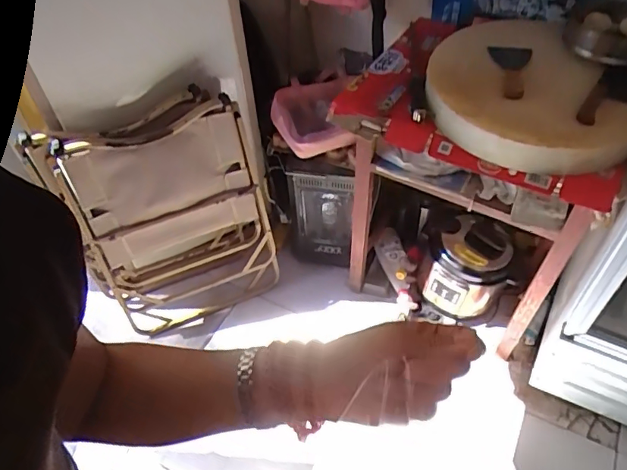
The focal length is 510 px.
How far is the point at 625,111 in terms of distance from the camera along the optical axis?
1011mm

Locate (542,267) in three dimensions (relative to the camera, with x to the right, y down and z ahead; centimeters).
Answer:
(55.4, 7.8, 122.8)

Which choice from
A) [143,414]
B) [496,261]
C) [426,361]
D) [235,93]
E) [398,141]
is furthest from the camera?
[235,93]

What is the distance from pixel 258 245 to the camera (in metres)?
1.704

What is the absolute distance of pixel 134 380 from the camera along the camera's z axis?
41.5 centimetres

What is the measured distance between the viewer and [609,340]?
1.195 m

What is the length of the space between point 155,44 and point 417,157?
909 millimetres

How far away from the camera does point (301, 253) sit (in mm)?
1901

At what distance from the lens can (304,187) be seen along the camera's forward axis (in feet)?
5.318

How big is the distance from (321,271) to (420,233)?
0.384 metres

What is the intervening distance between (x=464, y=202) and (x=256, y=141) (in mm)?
840

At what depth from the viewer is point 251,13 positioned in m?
1.758

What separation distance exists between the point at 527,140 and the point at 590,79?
221 mm

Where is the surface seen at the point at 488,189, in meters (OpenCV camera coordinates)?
(0.409, -0.105, 1.185)

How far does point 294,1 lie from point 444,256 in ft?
3.172

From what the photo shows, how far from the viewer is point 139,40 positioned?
1587 millimetres

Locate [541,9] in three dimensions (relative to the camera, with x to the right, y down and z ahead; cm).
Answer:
(56.1, -55.4, 124.7)

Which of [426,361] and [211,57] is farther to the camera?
[211,57]

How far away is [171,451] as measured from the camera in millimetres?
1443

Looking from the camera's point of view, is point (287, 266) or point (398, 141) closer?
point (398, 141)

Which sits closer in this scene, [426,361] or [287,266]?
[426,361]

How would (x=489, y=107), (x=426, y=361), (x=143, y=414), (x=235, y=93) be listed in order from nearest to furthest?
1. (x=426, y=361)
2. (x=143, y=414)
3. (x=489, y=107)
4. (x=235, y=93)

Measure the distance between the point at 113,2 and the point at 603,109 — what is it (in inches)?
55.12
